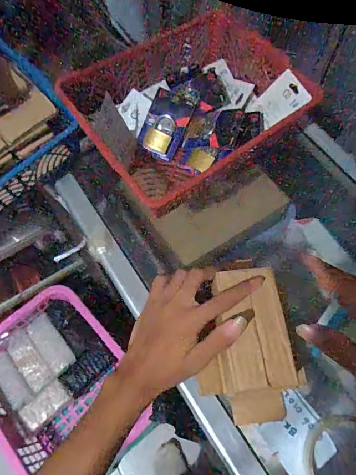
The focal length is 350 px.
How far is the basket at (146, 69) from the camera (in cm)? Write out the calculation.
Opposite edges: (108, 164), (280, 49)
Real size ~ 30.7 cm
Size in the image = sqrt((280 - 108)**2 + (164 - 49)**2) = 207 px
Distance from the camera = focal length * real size / size in the image = 350 * 30.7 / 207 = 51.9 cm
